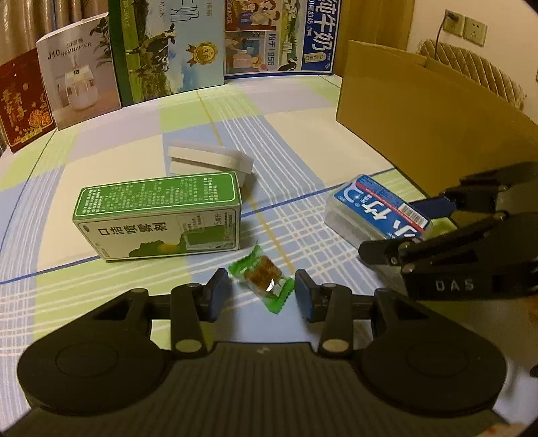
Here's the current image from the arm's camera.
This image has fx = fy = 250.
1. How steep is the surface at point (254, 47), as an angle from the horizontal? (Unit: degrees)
88
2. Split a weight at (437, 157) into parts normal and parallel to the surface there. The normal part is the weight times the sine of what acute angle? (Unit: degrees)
3
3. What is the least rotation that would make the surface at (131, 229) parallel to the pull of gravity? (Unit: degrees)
2
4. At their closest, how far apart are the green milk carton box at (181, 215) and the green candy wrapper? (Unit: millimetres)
14
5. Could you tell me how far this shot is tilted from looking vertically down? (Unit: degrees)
42
